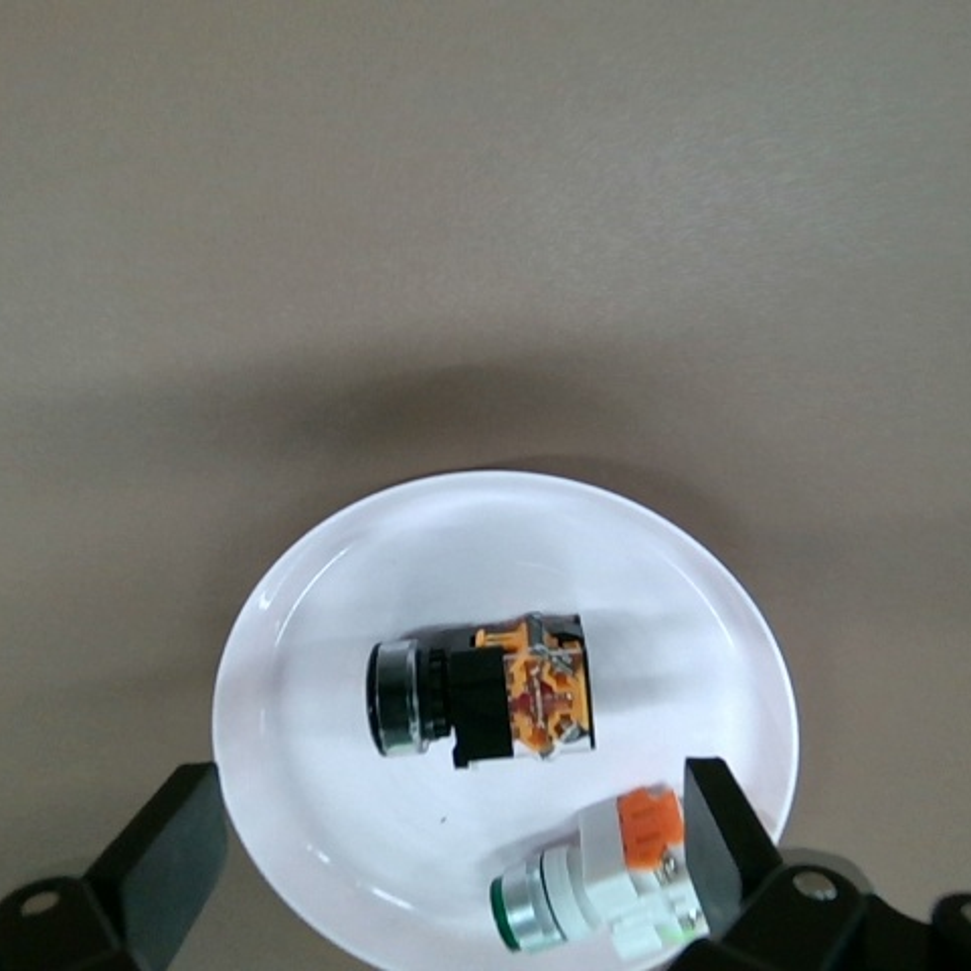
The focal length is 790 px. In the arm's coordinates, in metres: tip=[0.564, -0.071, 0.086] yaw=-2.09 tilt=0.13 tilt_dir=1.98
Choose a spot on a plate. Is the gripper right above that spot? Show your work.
Plate: at (381, 848)
Where the gripper would land: (487, 623)
Gap right in the picture ≈ -0.040 m
Gap up in the picture ≈ -0.091 m
Picture right, in the arm's axes = (cos(yaw), sin(yaw)) = (cos(-2.09), sin(-2.09)) = (-0.496, -0.868)
Picture up, in the arm's axes = (-sin(yaw), cos(yaw)) = (0.868, -0.496)
Move = gap right × picture right + gap up × picture up = -0.040 × (-0.496, -0.868) + (-0.091) × (0.868, -0.496) = (-0.059, 0.080) m
Target = tip + move = (0.564, -0.071) + (-0.059, 0.080) = (0.505, 0.009) m
Distance to move = √((-0.059)² + 0.080²) = 0.099 m
Lined up (within 0.02 m)? 0.099 ≥ 0.02, so no
